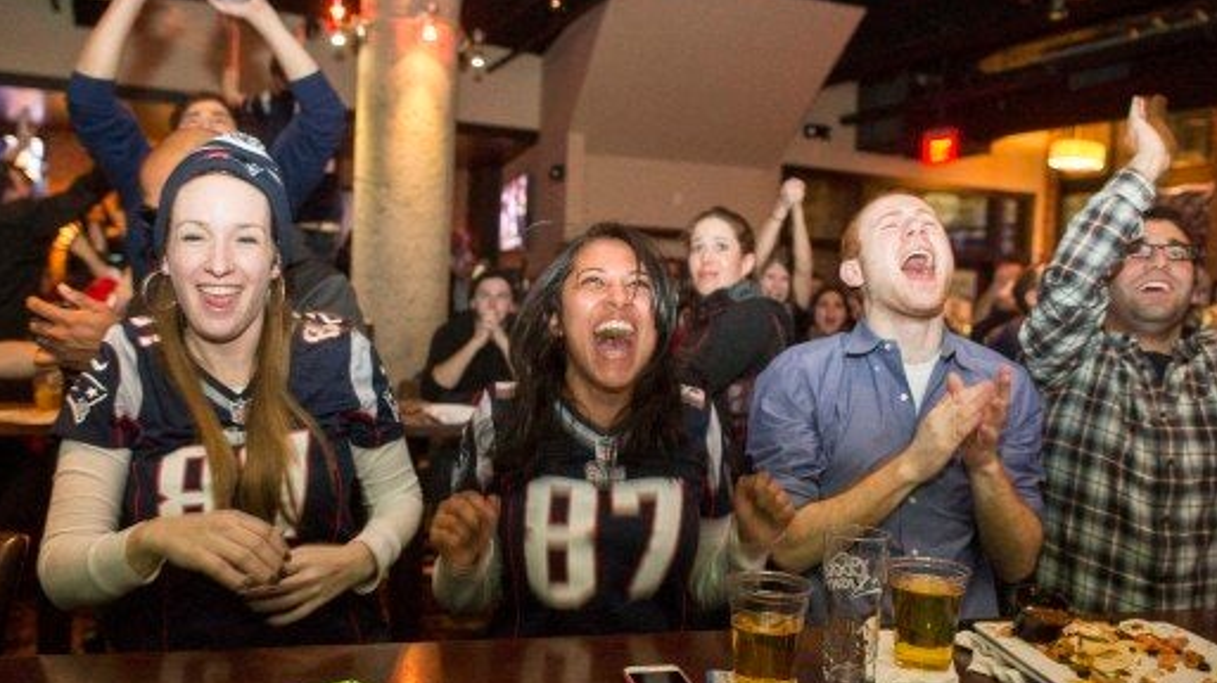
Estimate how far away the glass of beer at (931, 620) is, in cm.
138.5
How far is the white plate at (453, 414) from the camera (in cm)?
428.5
